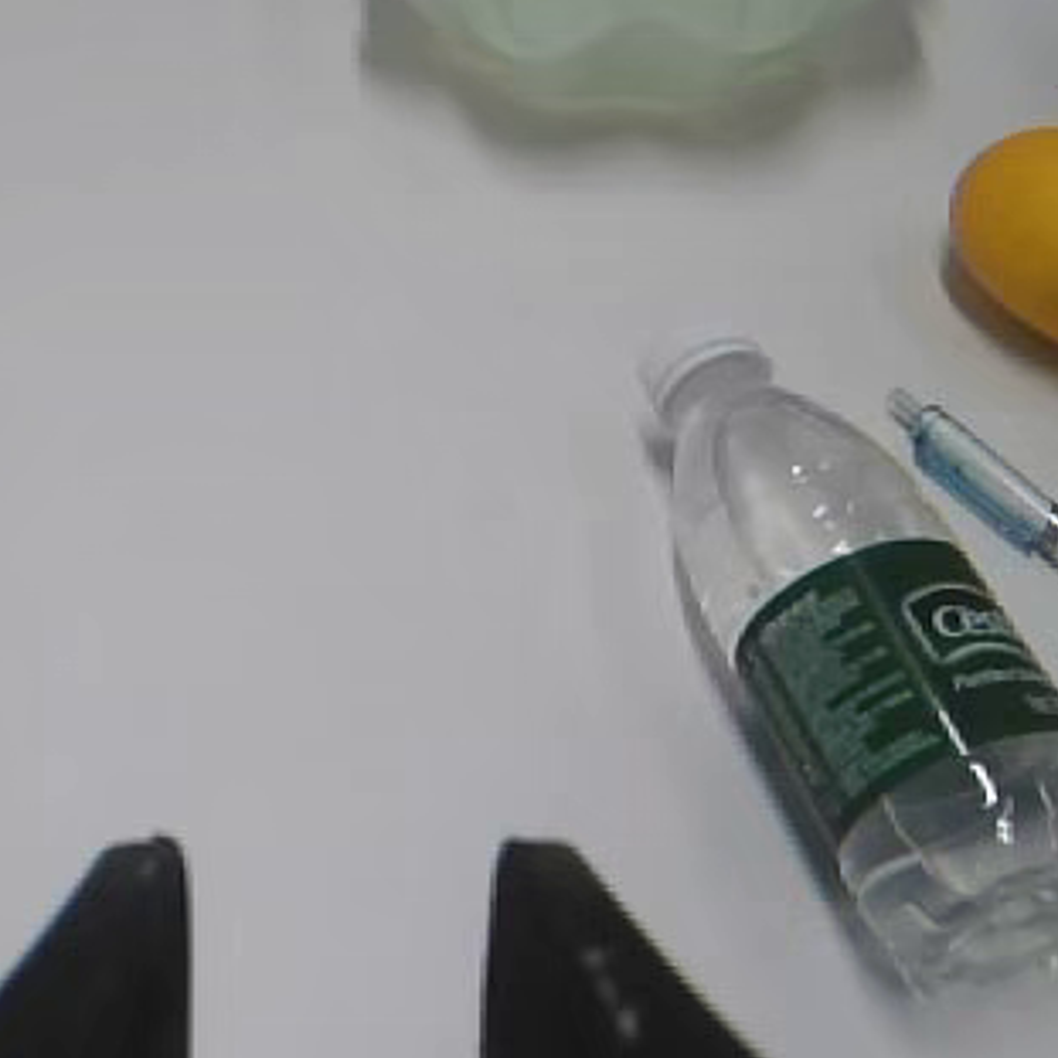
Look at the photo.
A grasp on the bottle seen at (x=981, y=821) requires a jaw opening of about 56 mm.
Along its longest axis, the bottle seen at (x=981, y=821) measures 165 mm.
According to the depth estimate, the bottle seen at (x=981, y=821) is 340 mm from the camera.
